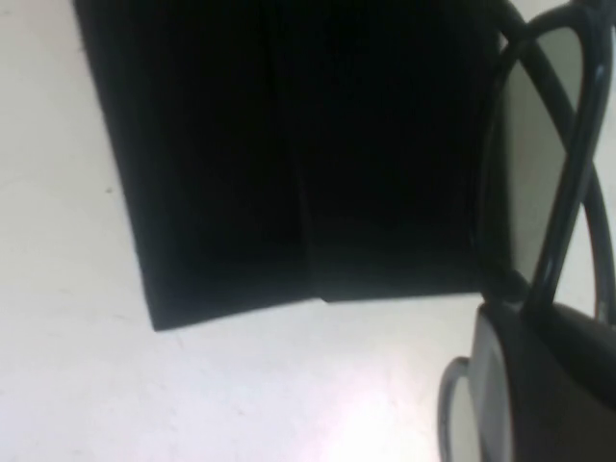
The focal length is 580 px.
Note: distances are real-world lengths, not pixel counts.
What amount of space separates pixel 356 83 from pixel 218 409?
0.515 ft

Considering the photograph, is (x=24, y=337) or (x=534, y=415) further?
(x=24, y=337)

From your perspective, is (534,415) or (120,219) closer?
(534,415)

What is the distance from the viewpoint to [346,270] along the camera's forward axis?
0.701 feet

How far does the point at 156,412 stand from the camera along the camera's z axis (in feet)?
0.863

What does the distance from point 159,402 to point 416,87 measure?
17.5 cm

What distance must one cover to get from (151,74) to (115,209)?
6.1 cm

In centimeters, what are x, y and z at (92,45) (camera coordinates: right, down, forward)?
(-7.6, -7.1, 21.5)

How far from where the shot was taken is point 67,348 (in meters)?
0.253

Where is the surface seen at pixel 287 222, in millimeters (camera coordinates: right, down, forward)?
(-5, -5, 214)

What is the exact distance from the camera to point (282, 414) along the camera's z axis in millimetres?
267

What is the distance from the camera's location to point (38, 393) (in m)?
0.257

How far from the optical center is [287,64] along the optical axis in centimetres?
20.3

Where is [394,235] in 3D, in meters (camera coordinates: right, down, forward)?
(0.034, -0.001, 0.208)

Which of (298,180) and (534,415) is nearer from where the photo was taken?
(534,415)

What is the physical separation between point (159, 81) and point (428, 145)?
0.319ft

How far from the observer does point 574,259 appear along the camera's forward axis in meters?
0.256

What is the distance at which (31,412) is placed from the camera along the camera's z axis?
0.259m

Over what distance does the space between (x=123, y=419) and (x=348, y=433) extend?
0.338ft

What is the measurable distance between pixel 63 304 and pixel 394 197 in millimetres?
147

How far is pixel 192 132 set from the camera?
0.208 metres
